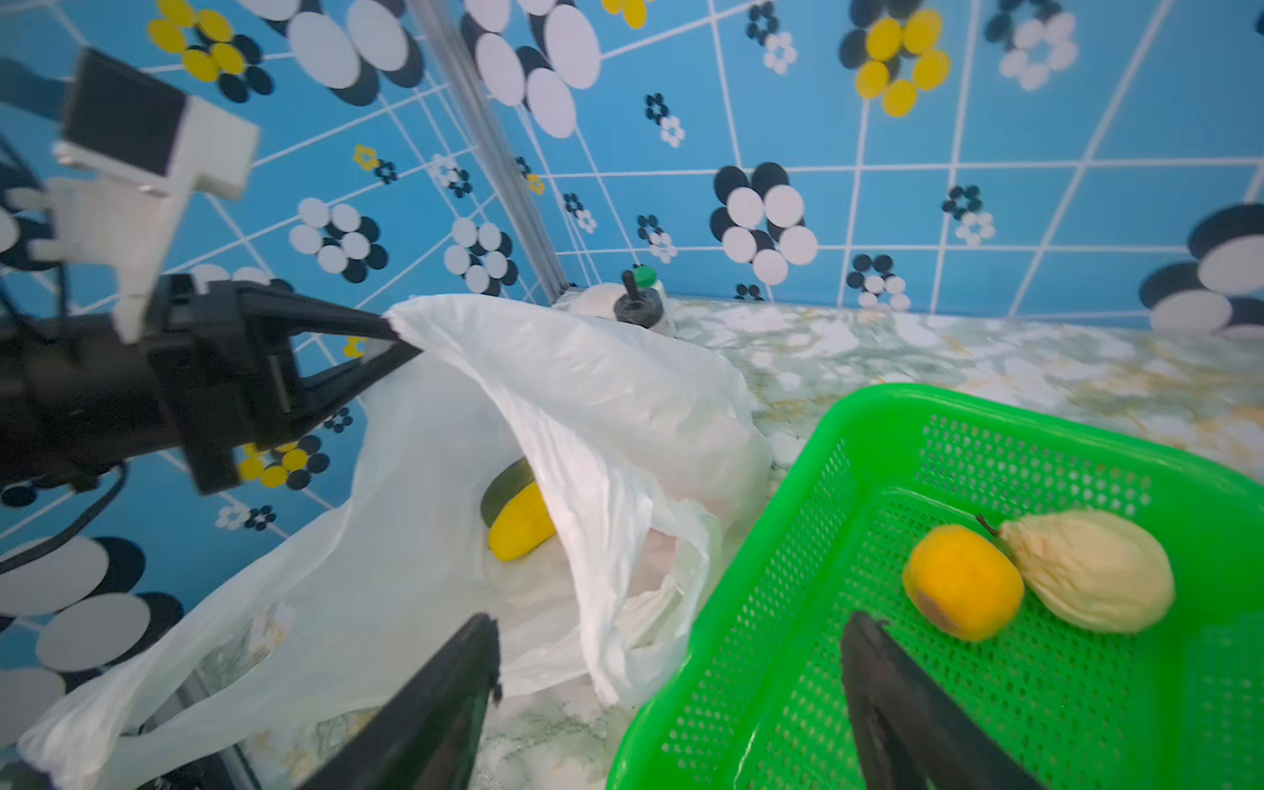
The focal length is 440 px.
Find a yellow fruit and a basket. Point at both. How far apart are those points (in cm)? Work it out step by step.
Yellow fruit: at (963, 582), depth ≈ 28.5 cm
Basket: at (1103, 709), depth ≈ 27.2 cm
Offset across the image ≈ 10.5 cm
Depth offset = 28.5 - 27.2 = 1.3 cm
Total distance = √(offset across the image² + depth offset²) = √(10.5² + 1.3²) = 10.6 cm
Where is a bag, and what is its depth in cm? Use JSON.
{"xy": [621, 407], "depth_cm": 32.2}
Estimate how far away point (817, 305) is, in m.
0.67
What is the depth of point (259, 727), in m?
0.24
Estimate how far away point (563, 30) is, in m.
0.60
